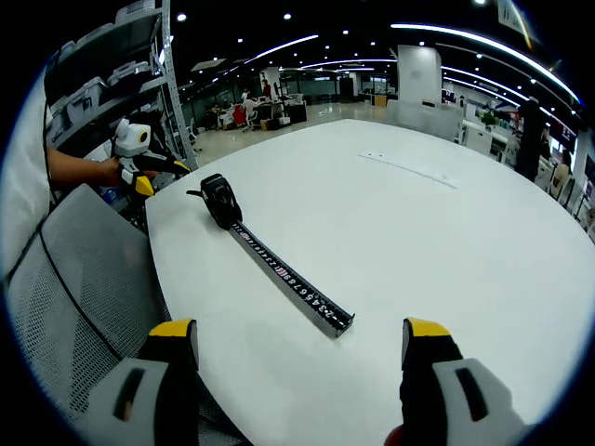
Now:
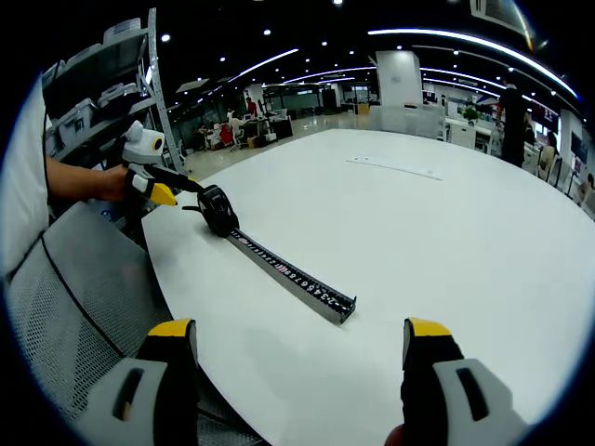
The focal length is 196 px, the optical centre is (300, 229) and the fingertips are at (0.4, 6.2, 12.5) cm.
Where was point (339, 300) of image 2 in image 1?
[337, 314]
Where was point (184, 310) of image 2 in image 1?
[183, 310]
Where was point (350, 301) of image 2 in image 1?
[349, 317]
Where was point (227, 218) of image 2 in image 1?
[230, 210]
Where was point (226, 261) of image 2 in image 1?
[226, 255]
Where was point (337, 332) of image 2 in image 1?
[332, 345]
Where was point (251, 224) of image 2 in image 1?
[253, 216]
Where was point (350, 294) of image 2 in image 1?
[348, 309]
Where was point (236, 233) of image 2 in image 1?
[238, 226]
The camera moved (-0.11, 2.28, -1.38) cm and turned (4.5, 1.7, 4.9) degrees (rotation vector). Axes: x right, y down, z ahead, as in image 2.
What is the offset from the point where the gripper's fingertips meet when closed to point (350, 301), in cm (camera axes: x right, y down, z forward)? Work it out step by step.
Match in image 1: (349, 317)
Lens distortion: too large to triangulate
Depth by eye ≈ 18.4 cm
Right of the camera ≈ 5.0 cm
Down from the camera ≈ 7.2 cm
Offset = (right, down, depth) - fingertips = (5.0, 7.2, 18.4) - (0.4, 6.2, 12.5) = (4.6, 1.0, 5.9) cm
If I closed now, would that point be between the fingertips? no
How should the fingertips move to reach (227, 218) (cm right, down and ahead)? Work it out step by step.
Match in image 1: (230, 210)
Lens distortion: small
With the camera's turn undone = (230, 210) rotated by (-4.5, -1.7, -4.9) degrees = (223, 232)
Shift in y = 232 - 218 = 14 px
Pixels from centre = 232 - 229 = 3 px
Depth = (focal length * move down - pixels from centre * move ahead) / shift = (196 * 2.28 - 3 * (-1.38)) / 14 = (446.88 - (-4.14)) / 14 = 451.02 / 14 = 32.2 cm
Right of the camera ≈ -12.7 cm
Down from the camera ≈ -1.9 cm
Offset = (right, down, depth) - fingertips = (-12.7, -1.9, 32.2) - (0.4, 6.2, 12.5) = (-13.1, -8.1, 19.7) cm
If I closed now, would that point be between the fingertips? no
